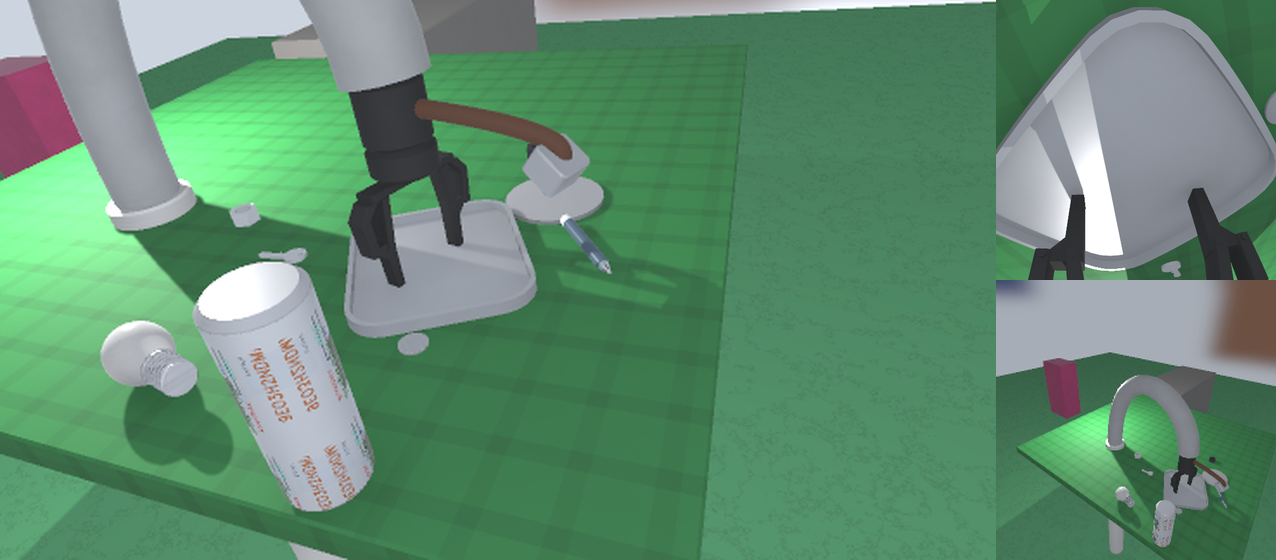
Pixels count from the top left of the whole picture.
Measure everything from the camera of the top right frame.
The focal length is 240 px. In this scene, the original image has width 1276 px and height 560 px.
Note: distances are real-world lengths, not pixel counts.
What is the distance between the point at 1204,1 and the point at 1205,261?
0.129 m

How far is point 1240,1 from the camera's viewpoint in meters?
0.087

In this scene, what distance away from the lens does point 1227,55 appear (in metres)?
0.102

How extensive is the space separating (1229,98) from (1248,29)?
0.114 ft

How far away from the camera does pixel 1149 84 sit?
102 millimetres

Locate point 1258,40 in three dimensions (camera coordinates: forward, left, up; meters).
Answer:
(0.099, -0.060, 0.047)

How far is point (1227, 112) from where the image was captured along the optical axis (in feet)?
0.386

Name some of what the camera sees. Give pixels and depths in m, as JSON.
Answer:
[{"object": "key", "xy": [1172, 268], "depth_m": 0.230}, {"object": "tray", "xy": [1128, 143], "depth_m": 0.119}]

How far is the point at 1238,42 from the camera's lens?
9.8 centimetres

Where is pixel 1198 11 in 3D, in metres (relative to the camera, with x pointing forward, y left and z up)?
(0.088, -0.027, 0.052)

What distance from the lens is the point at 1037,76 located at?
93 mm

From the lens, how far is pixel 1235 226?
0.203 meters

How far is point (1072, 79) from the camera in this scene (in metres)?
0.094
